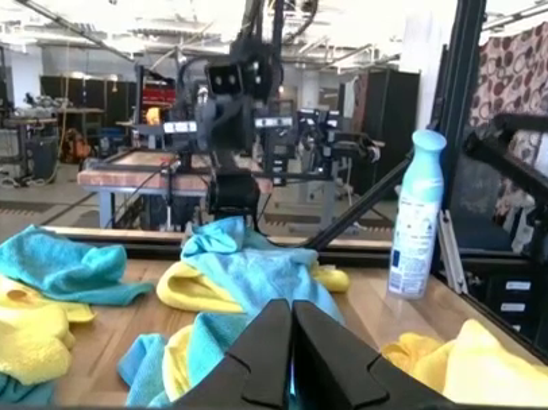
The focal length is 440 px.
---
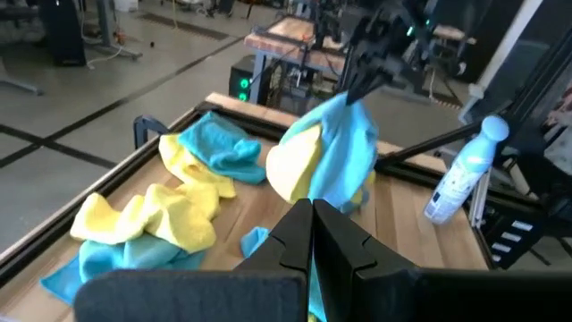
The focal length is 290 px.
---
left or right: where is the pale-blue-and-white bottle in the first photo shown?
right
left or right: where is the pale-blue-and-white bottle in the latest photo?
right
